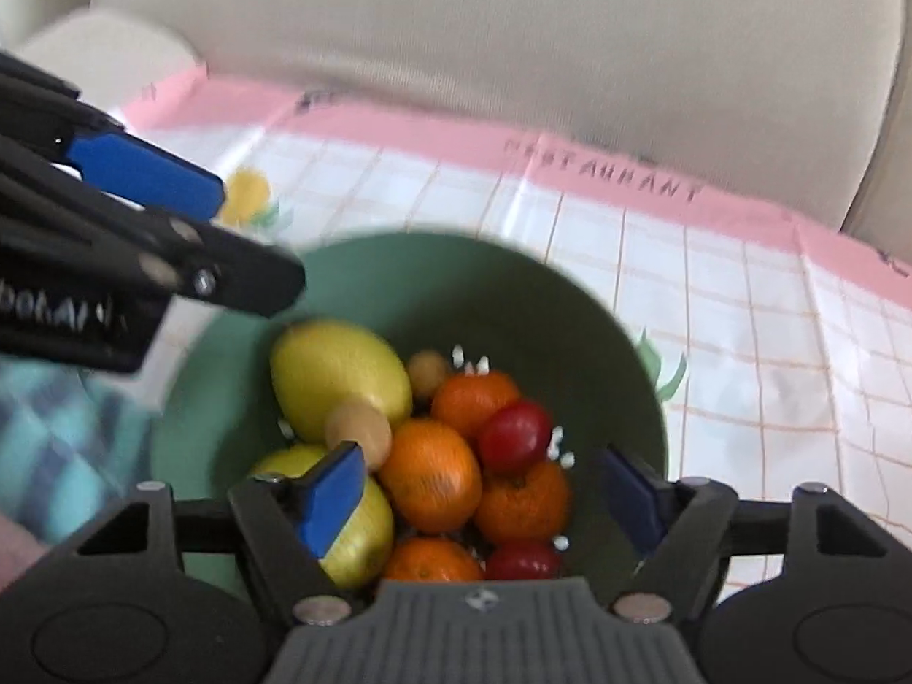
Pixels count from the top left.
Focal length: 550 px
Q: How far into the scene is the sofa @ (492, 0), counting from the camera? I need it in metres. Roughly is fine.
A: Estimated at 0.44 metres.
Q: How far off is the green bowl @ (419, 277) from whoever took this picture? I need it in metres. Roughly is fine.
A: Somewhere near 0.26 metres.
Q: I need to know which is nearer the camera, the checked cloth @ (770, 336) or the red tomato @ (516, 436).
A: The red tomato is closer.
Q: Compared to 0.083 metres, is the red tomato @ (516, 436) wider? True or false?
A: False.
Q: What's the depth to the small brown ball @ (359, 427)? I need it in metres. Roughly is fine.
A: It's 0.20 metres away.
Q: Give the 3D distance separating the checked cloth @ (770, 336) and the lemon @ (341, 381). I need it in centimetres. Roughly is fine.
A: Close to 27 centimetres.
